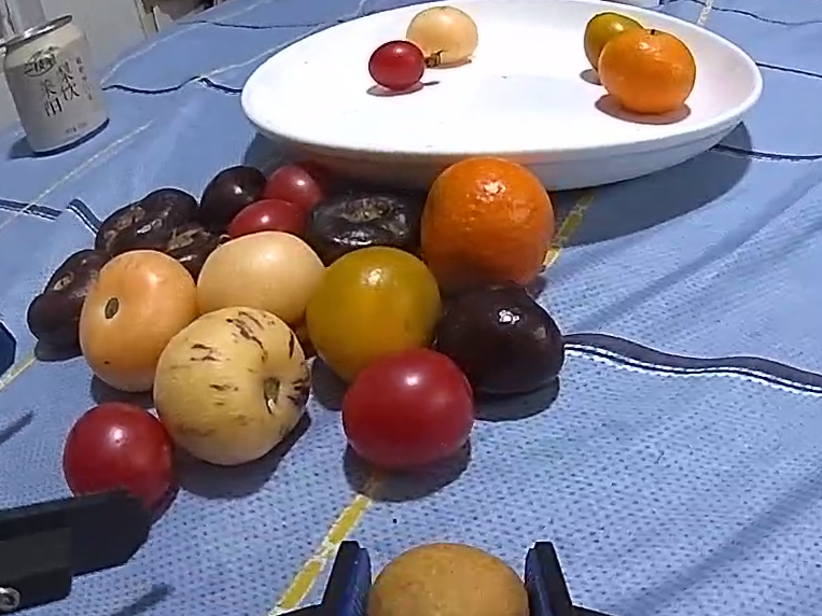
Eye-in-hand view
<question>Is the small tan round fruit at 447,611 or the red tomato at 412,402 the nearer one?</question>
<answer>The small tan round fruit</answer>
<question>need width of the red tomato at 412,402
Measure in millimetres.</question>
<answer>31 millimetres</answer>
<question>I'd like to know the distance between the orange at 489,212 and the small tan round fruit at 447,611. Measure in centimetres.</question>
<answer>11.8 centimetres</answer>
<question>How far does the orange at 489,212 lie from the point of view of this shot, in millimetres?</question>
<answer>185 millimetres</answer>
